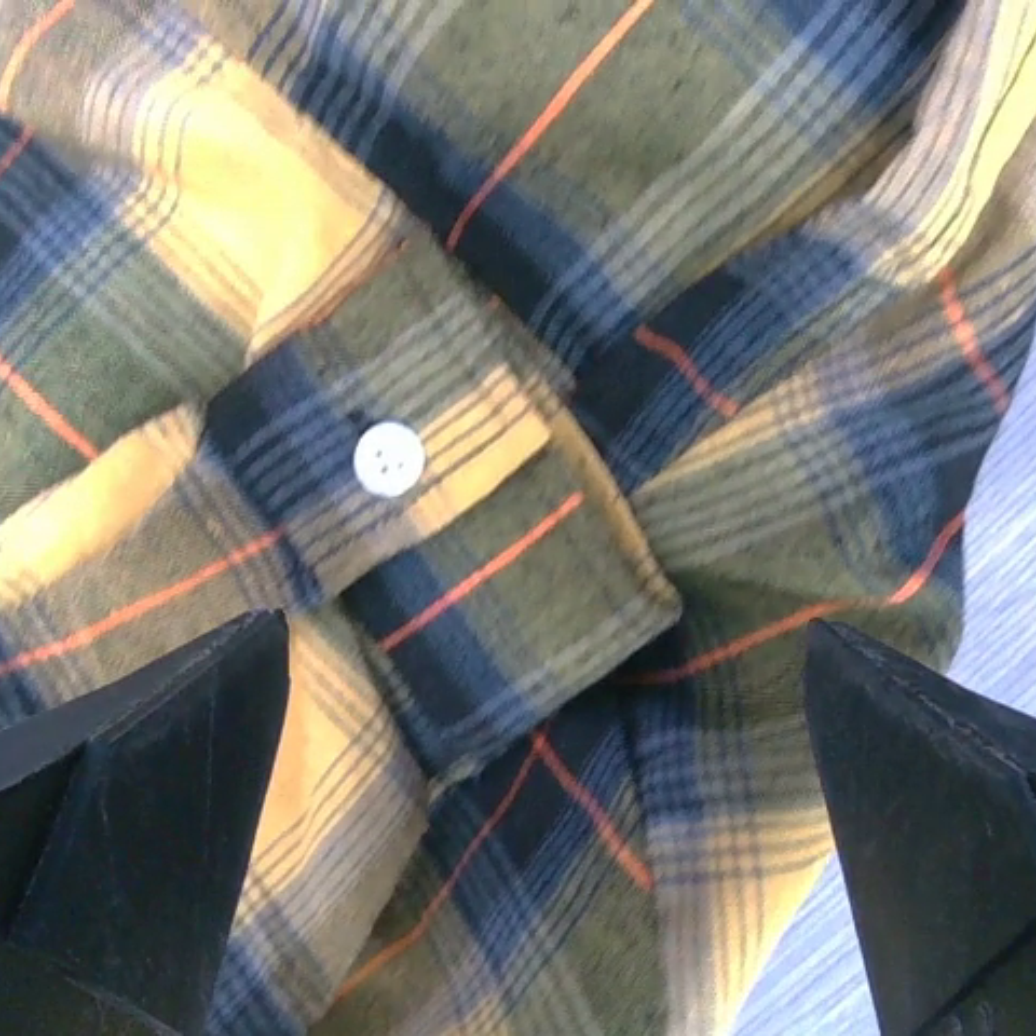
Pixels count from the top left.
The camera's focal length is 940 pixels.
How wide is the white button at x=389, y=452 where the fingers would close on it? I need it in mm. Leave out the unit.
14

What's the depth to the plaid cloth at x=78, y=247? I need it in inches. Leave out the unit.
7.4

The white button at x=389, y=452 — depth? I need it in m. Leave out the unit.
0.170

